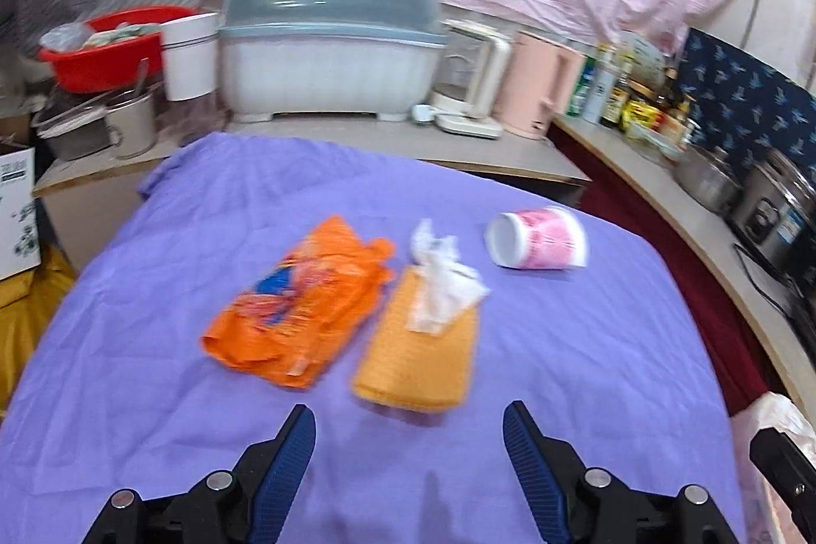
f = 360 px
Looking through the camera, the grey counter at [406, 142] is about 21.8 inches away.
Taking depth into account, the yellow sponge at [417, 354] and the pink paper cup at [537, 237] are 7.0 inches apart.
Side to side, the width of the pink paper cup at [537, 237] is about 2.3 inches.
The distance from the camera to the pink paper cup at [537, 237] comes out to 12.3 inches.
